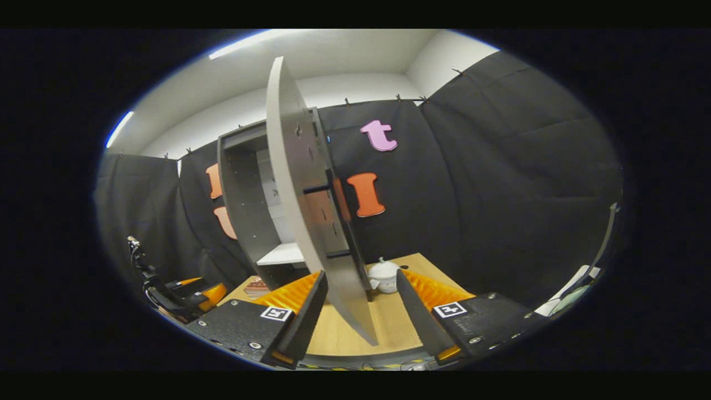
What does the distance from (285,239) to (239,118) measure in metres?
1.023

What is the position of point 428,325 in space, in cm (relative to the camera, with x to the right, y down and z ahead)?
(4.1, 7.7, 5.8)

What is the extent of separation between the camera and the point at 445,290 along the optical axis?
89 millimetres

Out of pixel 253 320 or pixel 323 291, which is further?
pixel 323 291

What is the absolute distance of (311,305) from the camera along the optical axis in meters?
0.088

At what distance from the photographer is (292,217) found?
0.505ft

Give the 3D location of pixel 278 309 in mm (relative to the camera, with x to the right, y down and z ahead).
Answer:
(-43, 68, 66)

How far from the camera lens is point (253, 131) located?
20.83 inches

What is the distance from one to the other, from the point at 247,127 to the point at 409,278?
74.1 cm

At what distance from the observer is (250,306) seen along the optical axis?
6.2cm

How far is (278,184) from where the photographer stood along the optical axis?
14.8 cm

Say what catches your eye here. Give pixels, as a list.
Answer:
- cabinet door (311, 222)

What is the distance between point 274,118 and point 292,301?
0.189 metres

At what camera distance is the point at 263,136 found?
1.899ft

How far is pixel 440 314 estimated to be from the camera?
57mm

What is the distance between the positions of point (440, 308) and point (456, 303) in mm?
11
